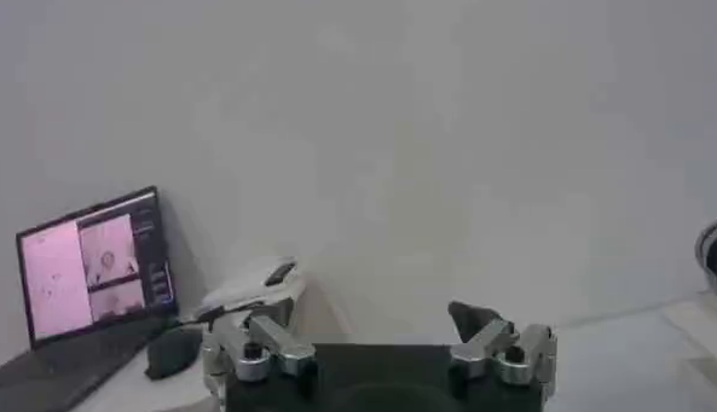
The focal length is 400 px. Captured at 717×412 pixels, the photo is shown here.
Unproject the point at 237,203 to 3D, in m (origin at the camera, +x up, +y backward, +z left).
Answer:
(0.004, -0.761, 0.231)

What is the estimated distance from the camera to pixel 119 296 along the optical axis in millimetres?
778

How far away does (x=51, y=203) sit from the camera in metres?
0.85

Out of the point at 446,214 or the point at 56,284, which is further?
the point at 56,284

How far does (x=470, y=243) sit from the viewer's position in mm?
682

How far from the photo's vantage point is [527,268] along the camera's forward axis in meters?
0.67

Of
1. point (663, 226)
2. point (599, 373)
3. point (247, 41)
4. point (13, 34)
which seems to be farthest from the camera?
point (13, 34)

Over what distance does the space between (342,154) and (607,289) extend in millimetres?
494

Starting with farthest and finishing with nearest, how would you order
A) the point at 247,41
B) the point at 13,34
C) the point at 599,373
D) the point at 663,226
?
the point at 13,34 > the point at 247,41 > the point at 663,226 > the point at 599,373

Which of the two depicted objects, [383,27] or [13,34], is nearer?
[383,27]

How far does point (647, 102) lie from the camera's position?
23.16 inches

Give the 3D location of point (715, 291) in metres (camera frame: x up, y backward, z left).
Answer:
(-0.072, -0.331, -0.298)

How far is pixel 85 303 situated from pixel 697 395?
101.3 centimetres

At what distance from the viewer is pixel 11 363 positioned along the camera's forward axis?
2.546ft

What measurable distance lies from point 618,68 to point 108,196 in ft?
3.10

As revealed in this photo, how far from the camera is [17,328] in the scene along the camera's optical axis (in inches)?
36.12

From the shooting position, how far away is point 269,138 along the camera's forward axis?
0.72 metres

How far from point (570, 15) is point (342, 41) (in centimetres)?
34.5

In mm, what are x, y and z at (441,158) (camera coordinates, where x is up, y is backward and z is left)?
(78, -667, -138)

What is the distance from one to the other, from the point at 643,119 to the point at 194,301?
0.86 m

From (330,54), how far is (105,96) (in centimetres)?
46.4

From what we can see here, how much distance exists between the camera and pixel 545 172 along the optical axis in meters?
0.64

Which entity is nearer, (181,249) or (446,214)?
(446,214)
